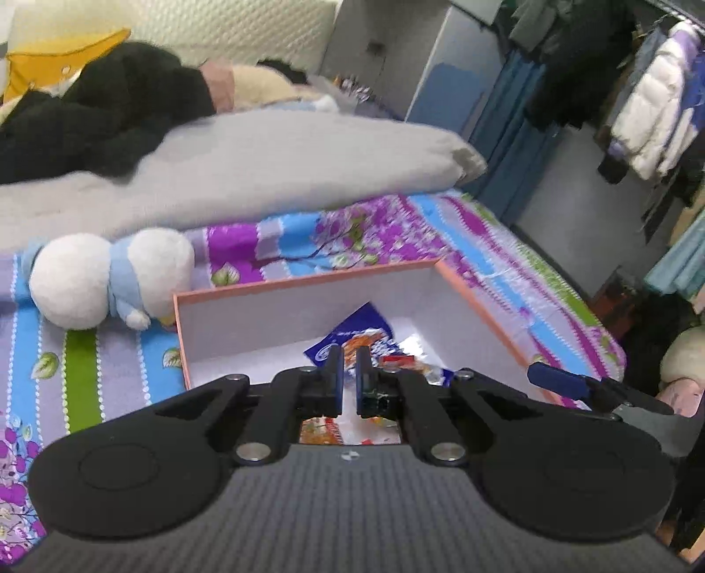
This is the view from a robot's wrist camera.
So how far away from us is the blue snack bag at <361, 326> in this picture? around 42.5 centimetres
So how far away from us is the orange-rimmed box at <308, 282> in this picture? around 33.8 centimetres
Which of the point at <406, 26> and the flowered sheet at <462, 247> is the camera farther from? the point at <406, 26>
I'd like the distance from the camera to the blue scarf at <114, 279>. around 29.3 centimetres
How far away does the grey duvet at <264, 167> sit from the point where this was shot? around 58.6 centimetres
Estimate the distance that separates the flowered sheet at <462, 247> and the grey duvet at <264, 167>. around 45.2 centimetres
Work out how far the blue snack bag at <361, 326> is from the orange-rimmed box at <308, 282>. around 11.9 centimetres
Depth difference? the point at <291, 90> vs. the point at <132, 67>. around 46.6 centimetres
